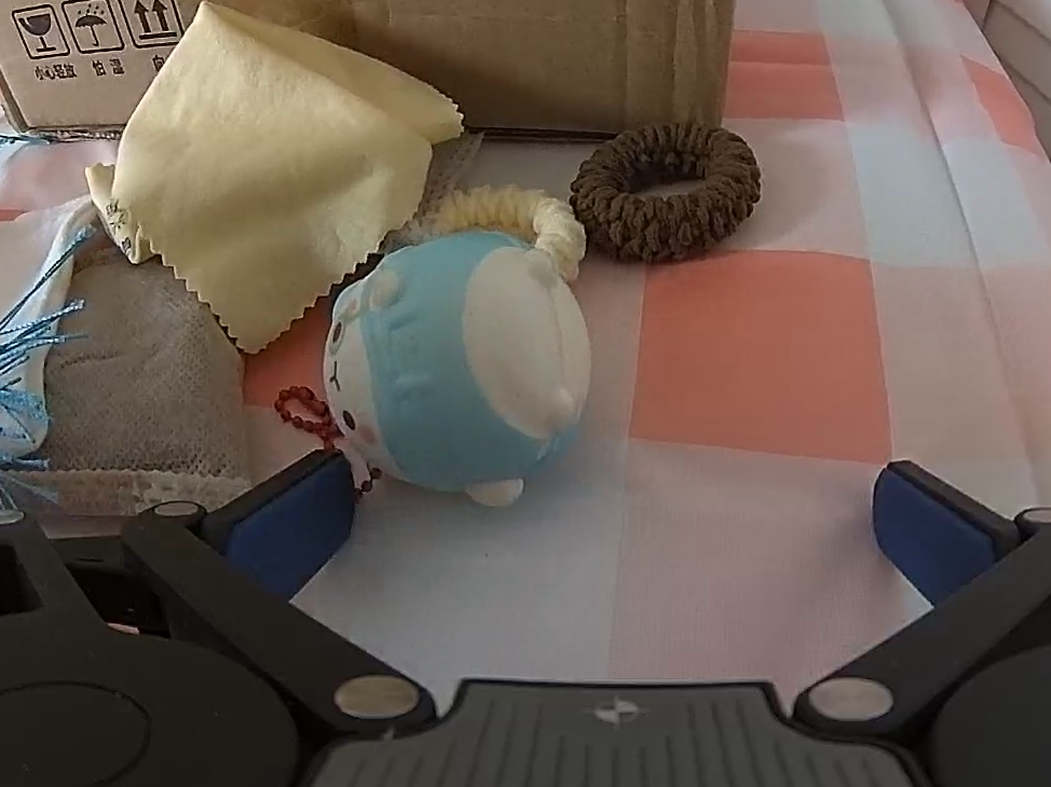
Sorting items by how far they are from the camera, closest first, does the glossy round blue-and-white animal toy come after the brown knobbly scrunchie?
Answer:
No
First claim: the glossy round blue-and-white animal toy is nearer the camera than the brown knobbly scrunchie. Second claim: the brown knobbly scrunchie is nearer the camera than the glossy round blue-and-white animal toy. Which is false, the second claim or the first claim?
Answer:
The second claim
If this photo were flipped top to bottom, would the brown knobbly scrunchie appear to the left or right of the glossy round blue-and-white animal toy?
Answer:
Right
Filling the blank in 'the brown knobbly scrunchie is to the ___ of the glossy round blue-and-white animal toy', which word makes it true, right or left?
Answer:
Right
